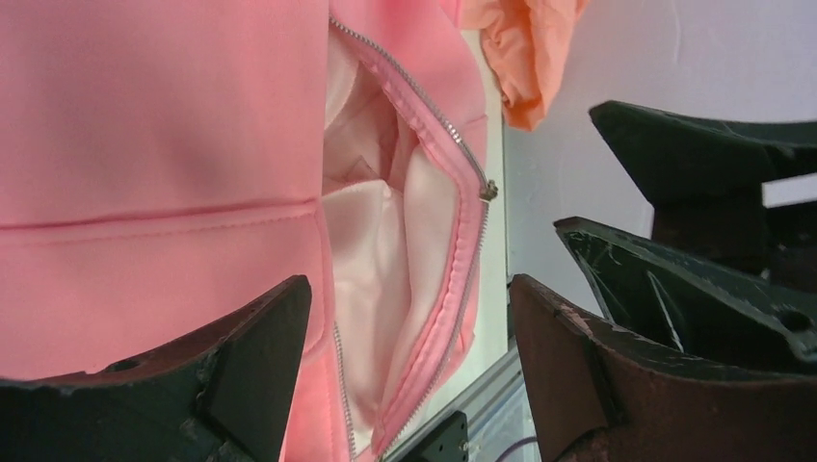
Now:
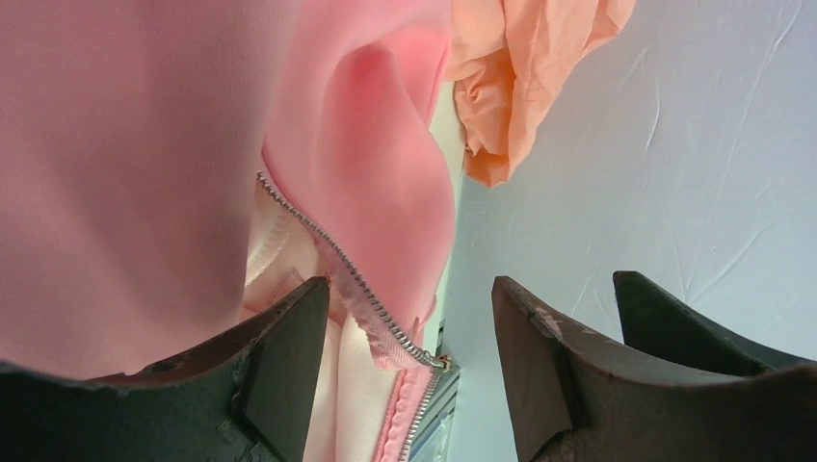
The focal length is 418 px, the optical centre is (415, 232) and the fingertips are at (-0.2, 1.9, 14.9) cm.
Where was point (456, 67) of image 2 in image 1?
[476, 13]
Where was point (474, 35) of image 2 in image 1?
out of view
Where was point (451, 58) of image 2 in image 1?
[466, 1]
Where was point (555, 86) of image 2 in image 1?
[568, 10]
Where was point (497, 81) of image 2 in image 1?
[517, 23]
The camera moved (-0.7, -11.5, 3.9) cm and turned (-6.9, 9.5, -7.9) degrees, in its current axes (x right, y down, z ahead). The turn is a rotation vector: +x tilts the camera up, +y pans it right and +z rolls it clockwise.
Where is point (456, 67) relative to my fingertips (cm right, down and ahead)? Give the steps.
In image 1: (476, 13)
Lens distortion: small
With the camera's turn undone = (476, 13) rotated by (6.9, -9.5, 7.9) degrees = (443, -45)
Shift in y = -45 - 67 = -112 px
Pixels from centre = -45 - 232 = -277 px
Depth = (focal length × move down - pixels from centre × move ahead) / shift = (418 × (-11.5) - (-277) × 3.9) / (-112) = (-4807 - (-1080.3)) / (-112) = -3726.7 / (-112) = 33.3 cm
Right of the camera = (x - centre x) × depth / focal length = (456 - 415) × 33.3 / 418 = 3.3 cm
Down from the camera = (y - centre y) × depth / focal length = (67 - 232) × 33.3 / 418 = -13.1 cm
Offset = (right, down, depth) - fingertips = (3.3, -13.1, 33.3) - (-0.2, 1.9, 14.9) = (3.5, -15.0, 18.4) cm
Between the fingers? no
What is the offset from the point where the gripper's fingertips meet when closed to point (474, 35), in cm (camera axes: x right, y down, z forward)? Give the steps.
In image 1: out of view, so can't triangulate
Estimated depth ≈ 29.4 cm
Right of the camera ≈ 4.2 cm
Down from the camera ≈ -14.0 cm
Offset = (right, down, depth) - fingertips = (4.2, -14.0, 29.4) - (-0.2, 1.9, 14.9) = (4.4, -15.9, 14.5) cm
Between the fingers? no
